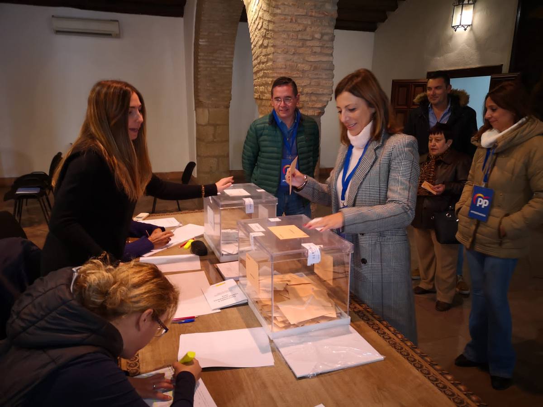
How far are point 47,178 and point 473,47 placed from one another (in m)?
6.68

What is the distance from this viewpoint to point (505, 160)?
2.14 m

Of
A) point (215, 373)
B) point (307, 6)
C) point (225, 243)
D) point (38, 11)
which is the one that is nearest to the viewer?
point (215, 373)

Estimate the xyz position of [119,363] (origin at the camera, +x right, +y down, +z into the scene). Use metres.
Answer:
(-0.46, 0.48, 1.20)

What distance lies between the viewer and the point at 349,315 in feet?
4.78

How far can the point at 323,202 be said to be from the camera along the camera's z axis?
206 centimetres

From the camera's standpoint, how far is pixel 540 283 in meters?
3.85

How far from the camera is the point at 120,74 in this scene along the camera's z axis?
784 cm

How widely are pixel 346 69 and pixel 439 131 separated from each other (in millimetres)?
6572

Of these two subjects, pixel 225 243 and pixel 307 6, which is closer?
pixel 225 243

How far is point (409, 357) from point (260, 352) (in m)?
0.47

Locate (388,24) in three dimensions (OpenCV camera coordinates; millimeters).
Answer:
(2499, -3809, 8500)

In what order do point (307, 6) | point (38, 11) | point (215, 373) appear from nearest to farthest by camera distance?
1. point (215, 373)
2. point (307, 6)
3. point (38, 11)

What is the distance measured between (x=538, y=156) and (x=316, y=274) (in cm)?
141

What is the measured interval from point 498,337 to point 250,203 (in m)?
1.60

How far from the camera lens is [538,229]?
554cm

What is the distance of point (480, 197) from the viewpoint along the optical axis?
2.23m

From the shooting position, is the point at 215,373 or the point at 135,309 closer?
the point at 135,309

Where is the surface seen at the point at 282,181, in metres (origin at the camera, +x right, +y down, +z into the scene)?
(0.08, -0.17, 3.04)

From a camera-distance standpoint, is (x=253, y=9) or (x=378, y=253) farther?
(x=253, y=9)

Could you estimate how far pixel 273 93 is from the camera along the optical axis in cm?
295

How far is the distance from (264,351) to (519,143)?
1.73 m

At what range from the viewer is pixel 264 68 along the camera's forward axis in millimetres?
3982
